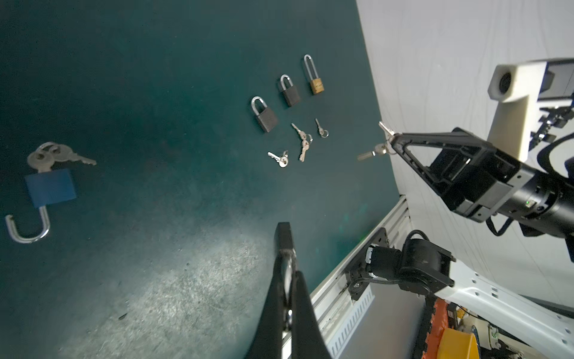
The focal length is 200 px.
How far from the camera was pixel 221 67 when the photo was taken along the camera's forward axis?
11.13 inches

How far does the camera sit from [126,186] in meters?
0.201

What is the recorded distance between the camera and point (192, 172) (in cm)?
24.3

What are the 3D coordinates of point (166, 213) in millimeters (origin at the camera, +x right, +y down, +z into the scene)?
(-128, 42, 221)

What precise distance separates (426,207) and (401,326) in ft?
1.098

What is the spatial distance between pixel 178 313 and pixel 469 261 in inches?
31.12

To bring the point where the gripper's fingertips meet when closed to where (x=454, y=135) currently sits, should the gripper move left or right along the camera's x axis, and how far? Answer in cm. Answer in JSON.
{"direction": "right", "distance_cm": 18.6}

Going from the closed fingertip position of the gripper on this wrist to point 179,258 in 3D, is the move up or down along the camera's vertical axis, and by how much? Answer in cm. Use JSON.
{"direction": "down", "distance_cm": 3.9}

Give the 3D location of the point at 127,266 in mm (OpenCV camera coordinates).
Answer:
(-151, 85, 195)

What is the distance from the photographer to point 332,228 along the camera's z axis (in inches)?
16.08

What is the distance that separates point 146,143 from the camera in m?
0.215

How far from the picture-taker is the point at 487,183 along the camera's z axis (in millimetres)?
195

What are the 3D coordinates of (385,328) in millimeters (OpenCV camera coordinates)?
(253, 363, 498)

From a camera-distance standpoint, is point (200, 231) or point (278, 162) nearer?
point (200, 231)

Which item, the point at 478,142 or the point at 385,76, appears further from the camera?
the point at 385,76

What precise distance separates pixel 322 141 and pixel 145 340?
37.5 cm

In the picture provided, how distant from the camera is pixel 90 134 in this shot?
0.615 feet

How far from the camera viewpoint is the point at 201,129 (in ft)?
0.838

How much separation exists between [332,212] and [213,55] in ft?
1.083

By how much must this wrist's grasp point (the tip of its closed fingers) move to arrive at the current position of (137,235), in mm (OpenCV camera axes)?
(-146, 9, 108)

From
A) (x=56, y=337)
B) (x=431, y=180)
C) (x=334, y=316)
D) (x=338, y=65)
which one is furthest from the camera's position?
(x=338, y=65)

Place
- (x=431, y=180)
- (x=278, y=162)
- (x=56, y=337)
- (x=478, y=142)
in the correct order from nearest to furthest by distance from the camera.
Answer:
(x=56, y=337), (x=478, y=142), (x=431, y=180), (x=278, y=162)

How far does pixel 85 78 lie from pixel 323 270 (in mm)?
413

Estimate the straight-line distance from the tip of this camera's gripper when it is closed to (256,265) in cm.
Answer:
20.9

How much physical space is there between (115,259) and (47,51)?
0.595 feet

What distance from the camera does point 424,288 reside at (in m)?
0.354

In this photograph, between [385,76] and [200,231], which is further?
[385,76]
